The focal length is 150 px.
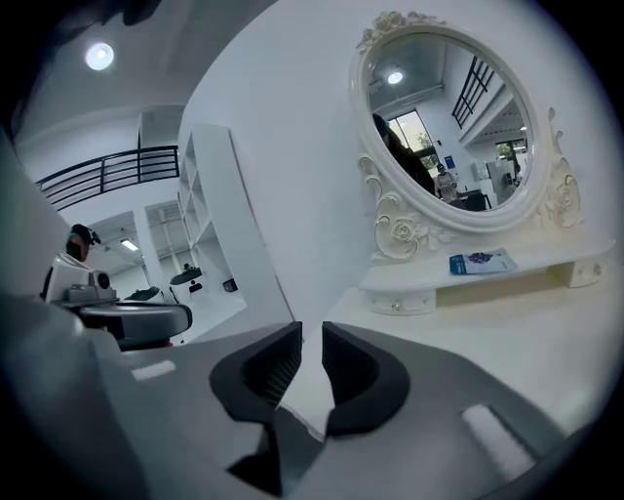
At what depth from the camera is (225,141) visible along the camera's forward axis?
2.442 ft

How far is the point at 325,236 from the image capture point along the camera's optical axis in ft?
1.937

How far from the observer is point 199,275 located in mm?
1550

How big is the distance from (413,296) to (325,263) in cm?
39.1

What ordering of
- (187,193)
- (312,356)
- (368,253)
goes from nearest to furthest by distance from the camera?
(312,356)
(368,253)
(187,193)

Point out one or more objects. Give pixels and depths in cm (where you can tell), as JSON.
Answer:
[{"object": "oval mirror", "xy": [448, 117]}, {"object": "round knob", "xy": [397, 305], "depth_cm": 30.7}, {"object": "raised shelf", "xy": [546, 269]}, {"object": "blue-and-white packet", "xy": [480, 262]}]

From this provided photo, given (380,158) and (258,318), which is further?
(258,318)

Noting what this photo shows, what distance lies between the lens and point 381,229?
0.394 m

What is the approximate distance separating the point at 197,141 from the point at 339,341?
3.638 ft

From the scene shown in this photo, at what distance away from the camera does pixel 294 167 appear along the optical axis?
1.867 ft

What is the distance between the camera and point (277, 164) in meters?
0.622

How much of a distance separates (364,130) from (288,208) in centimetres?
44.7

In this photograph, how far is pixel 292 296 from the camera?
861 mm

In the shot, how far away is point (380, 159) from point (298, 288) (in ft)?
2.301

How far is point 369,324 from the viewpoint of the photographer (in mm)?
335

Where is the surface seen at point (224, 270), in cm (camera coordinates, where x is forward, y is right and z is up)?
(126.4, -82.4, -19.8)

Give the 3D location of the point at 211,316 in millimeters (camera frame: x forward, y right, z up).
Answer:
(722, -594, -399)

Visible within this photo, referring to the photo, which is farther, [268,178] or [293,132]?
[268,178]
